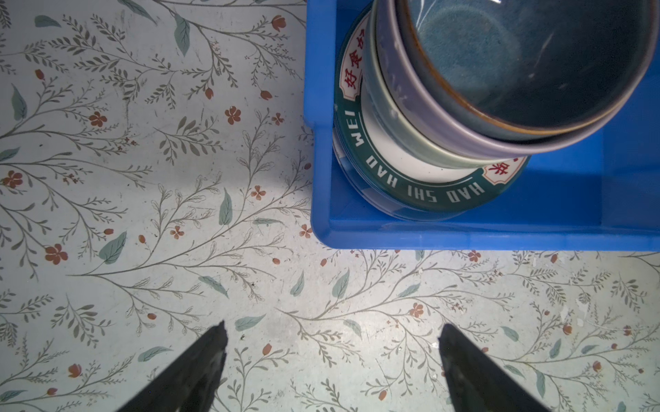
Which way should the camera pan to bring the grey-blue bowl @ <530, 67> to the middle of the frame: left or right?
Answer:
Right
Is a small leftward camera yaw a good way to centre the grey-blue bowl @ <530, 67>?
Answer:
No
